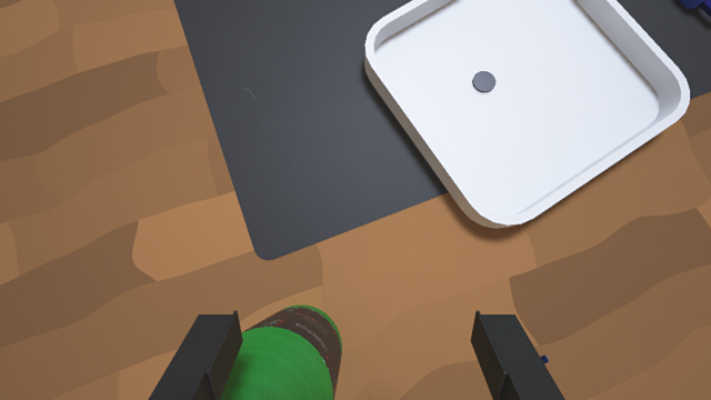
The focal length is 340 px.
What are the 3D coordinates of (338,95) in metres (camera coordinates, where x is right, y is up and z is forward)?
(-0.014, 0.084, 0.268)

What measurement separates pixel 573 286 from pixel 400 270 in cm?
12.3

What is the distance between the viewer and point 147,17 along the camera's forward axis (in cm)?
28.3

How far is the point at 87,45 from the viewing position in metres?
0.278

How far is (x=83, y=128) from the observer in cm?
26.4

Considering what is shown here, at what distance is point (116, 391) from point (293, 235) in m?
0.157

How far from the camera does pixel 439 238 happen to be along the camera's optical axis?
0.806 feet

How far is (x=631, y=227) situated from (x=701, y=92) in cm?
12.9

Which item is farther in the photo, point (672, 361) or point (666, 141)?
point (666, 141)

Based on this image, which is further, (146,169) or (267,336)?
(146,169)

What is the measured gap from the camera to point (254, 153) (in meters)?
0.258

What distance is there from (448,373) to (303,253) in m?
0.129

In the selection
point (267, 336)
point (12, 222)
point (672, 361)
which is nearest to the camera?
point (267, 336)

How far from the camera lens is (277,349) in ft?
0.423

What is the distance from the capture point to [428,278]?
240mm

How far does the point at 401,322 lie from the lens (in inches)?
9.23

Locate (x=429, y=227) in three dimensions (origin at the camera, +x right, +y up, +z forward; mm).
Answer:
(54, -20, 247)
